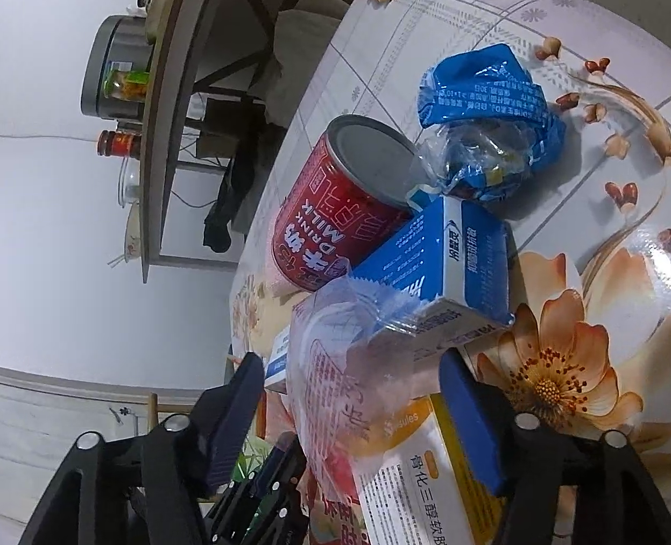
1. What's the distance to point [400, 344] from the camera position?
111 mm
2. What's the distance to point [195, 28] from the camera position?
458 mm
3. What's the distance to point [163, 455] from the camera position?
63 mm
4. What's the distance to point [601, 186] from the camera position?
81 mm
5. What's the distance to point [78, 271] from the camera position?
1344 mm
